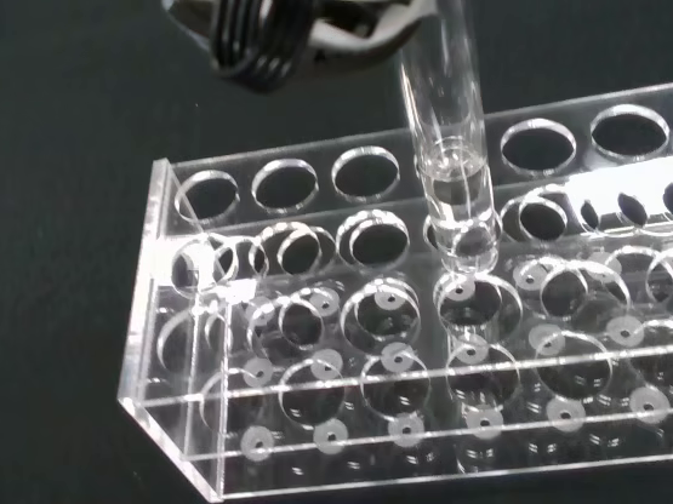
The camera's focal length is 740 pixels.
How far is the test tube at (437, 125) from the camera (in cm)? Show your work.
True span ≈ 1.7 cm
Opposite edges: (410, 129), (483, 120)
Span in the image = √((483 − 410)² + (129 − 120)²) = 74 px
Distance = focal length × true span / span in the image = 740 × 1.7 / 74 = 17.0 cm
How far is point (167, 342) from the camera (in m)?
0.20
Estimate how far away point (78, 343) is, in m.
0.28
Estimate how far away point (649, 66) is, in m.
0.31
